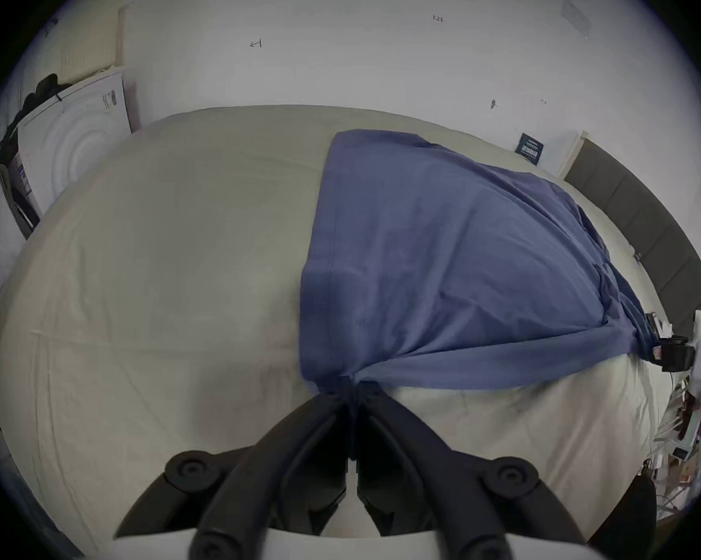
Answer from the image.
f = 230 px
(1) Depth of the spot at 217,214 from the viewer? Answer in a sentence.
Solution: The camera sees the spot at 217,214 at a depth of 19.9 cm.
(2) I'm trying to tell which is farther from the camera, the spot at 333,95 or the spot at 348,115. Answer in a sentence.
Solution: Between the spot at 348,115 and the spot at 333,95, the one that lies farther from the camera is the spot at 333,95.
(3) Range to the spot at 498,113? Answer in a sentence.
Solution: The distance from the camera to the spot at 498,113 is 67.8 cm.
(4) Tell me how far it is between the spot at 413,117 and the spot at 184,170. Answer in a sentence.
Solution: The real-world distance between the spot at 413,117 and the spot at 184,170 is approximately 84.0 cm.
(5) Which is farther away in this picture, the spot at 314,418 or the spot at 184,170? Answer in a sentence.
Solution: Depth comparison of the spot at 314,418 and the spot at 184,170: the farther is the spot at 184,170.
